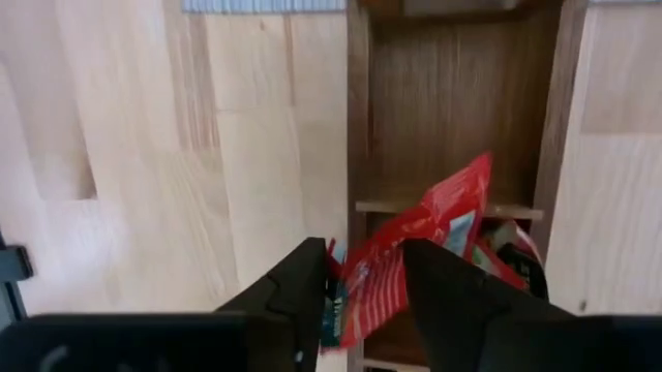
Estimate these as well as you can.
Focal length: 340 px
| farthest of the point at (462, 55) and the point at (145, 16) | point at (145, 16) |
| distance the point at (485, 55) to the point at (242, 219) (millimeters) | 158 |
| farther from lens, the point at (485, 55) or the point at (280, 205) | point at (280, 205) |
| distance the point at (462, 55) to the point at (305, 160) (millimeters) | 95 |
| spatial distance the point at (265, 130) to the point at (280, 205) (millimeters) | 44 |
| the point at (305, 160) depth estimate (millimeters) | 186 |
